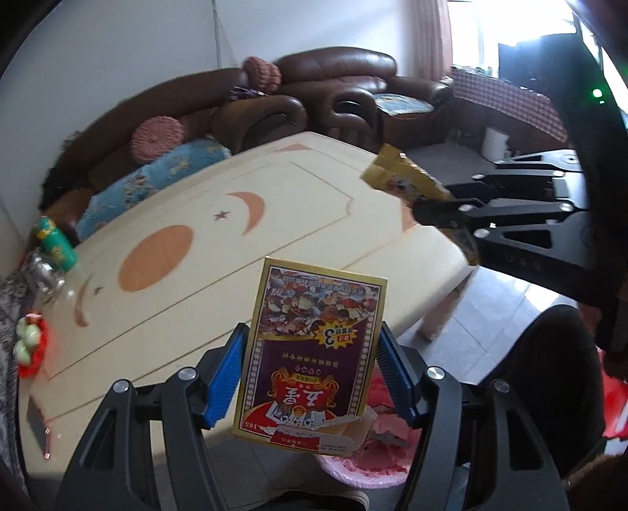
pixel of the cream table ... 188,299
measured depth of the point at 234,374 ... 9.1 centimetres
